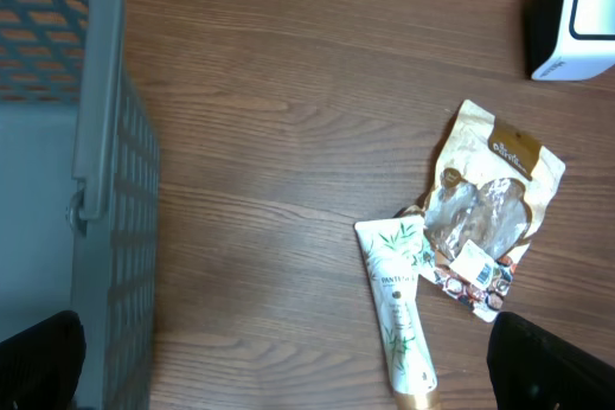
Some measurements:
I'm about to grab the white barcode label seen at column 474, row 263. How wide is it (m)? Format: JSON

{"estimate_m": 0.047}

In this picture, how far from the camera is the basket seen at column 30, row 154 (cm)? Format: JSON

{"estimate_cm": 44.0}

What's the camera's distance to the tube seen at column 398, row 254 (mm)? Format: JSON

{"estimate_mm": 430}

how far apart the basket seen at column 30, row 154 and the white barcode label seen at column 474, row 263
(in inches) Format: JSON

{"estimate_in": 20.6}

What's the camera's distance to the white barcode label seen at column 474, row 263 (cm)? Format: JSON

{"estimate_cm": 43.5}

